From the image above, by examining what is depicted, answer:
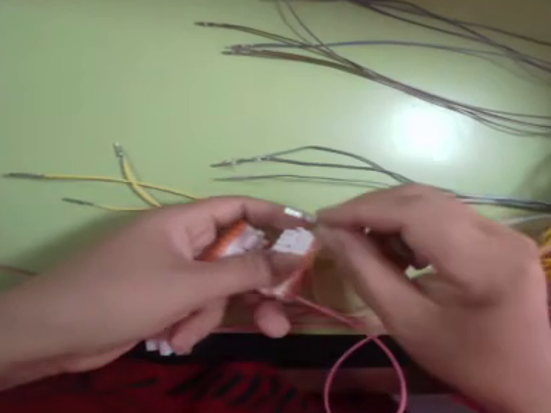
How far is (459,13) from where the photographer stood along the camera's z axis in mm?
320

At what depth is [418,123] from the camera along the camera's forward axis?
10.71 inches

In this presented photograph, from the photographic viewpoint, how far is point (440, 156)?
0.905 feet

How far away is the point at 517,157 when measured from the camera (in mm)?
287

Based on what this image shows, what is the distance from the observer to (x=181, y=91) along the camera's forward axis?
0.831 ft

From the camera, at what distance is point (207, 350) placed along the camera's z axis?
23.6cm

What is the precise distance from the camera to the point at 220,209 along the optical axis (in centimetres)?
22.1

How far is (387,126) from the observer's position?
0.883ft

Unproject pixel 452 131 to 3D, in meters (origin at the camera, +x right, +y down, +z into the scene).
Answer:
(0.118, -0.066, 0.276)

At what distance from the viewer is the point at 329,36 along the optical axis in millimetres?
259

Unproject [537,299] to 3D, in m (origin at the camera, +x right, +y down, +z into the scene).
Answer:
(0.086, 0.040, 0.140)

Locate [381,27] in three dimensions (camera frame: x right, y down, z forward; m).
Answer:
(0.069, -0.153, 0.265)
